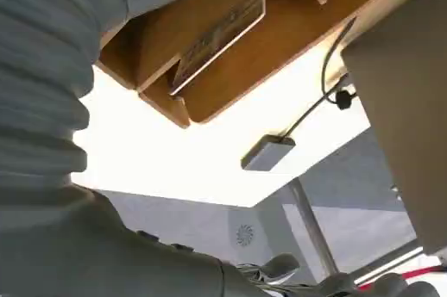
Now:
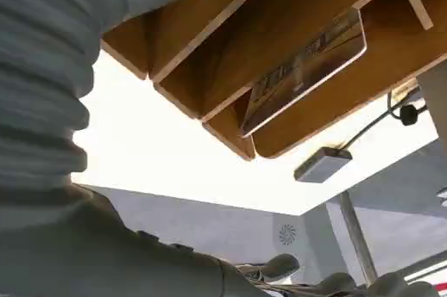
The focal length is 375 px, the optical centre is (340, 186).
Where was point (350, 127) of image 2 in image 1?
[290, 115]
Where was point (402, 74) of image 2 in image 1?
[309, 41]
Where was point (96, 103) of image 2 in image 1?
hidden
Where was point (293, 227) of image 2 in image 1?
[251, 228]
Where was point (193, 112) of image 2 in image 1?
[129, 83]
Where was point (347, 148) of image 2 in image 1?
[289, 134]
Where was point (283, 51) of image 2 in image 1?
[205, 25]
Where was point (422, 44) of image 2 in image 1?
[321, 15]
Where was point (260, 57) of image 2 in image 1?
[185, 31]
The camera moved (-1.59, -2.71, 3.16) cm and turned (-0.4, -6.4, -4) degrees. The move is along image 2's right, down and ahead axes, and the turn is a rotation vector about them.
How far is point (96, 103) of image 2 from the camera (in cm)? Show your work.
Match in image 1: hidden, so can't triangulate
Estimated depth ≈ 28.6 cm
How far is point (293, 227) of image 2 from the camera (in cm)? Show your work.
Match in image 1: (251, 228)
Lens distortion: small
Without the rotation = (251, 228) rotated by (0.4, 6.4, 4) degrees = (292, 220)
Shift in y = 220 - 227 = -7 px, too small to triangulate
Estimated depth ≈ 156.6 cm
